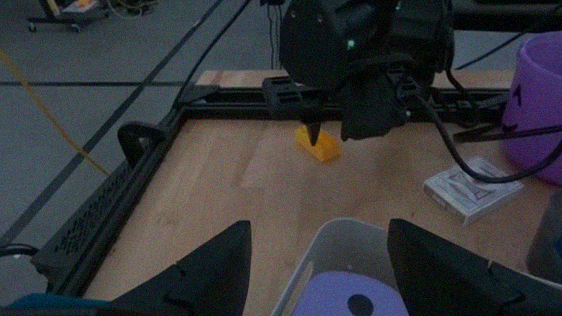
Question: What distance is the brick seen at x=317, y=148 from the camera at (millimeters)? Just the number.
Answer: 470

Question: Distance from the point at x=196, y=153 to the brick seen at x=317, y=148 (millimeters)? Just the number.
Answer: 175

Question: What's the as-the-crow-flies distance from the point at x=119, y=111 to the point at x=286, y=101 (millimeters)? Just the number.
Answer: 2268

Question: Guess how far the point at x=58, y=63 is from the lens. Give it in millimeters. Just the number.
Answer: 3041

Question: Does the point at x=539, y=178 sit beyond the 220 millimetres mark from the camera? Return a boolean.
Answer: true

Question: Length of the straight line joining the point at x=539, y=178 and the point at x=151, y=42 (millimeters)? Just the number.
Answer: 3440

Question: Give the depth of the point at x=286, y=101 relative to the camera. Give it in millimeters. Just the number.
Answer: 361

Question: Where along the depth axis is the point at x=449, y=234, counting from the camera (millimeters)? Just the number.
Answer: 362

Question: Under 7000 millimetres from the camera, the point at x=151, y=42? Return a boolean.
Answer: true

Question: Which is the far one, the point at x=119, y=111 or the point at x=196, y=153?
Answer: point at x=119, y=111

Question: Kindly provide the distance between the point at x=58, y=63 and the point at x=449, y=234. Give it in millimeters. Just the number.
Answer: 3539

